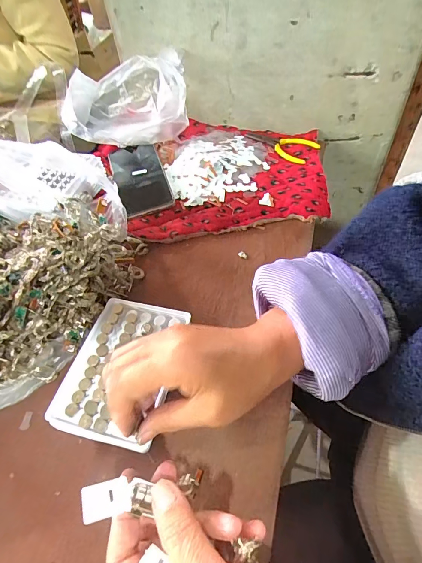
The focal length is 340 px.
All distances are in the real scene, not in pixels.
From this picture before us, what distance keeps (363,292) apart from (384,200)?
3.67 inches

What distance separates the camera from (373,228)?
11.64 inches

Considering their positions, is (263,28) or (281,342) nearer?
(281,342)

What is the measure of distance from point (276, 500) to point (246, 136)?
0.53m

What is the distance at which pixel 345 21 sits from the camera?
46.7 centimetres

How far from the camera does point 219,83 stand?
552 mm

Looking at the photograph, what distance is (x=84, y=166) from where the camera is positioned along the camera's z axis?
41.2 centimetres

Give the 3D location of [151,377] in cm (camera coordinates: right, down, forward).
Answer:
(-3.9, 6.3, 22.2)

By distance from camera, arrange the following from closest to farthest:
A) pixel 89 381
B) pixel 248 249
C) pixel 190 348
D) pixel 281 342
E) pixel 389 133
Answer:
pixel 190 348
pixel 281 342
pixel 89 381
pixel 248 249
pixel 389 133

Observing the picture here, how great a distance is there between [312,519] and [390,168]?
96.3 cm

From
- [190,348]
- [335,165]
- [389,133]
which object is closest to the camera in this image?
[190,348]

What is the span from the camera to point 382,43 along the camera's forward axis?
18.45 inches

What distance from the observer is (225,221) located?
0.46 m

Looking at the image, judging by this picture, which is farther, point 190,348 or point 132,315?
point 132,315

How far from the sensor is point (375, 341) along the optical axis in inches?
10.34

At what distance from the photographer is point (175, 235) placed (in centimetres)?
44.8

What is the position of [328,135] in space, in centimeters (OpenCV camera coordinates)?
(20.0, -24.8, 57.6)

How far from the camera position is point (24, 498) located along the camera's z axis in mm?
287

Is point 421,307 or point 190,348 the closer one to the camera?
point 190,348

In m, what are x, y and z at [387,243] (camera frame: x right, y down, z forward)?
(0.148, -0.032, 0.286)

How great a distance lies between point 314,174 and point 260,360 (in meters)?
0.35

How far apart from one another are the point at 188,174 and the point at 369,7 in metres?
0.32

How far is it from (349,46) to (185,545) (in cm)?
59.0
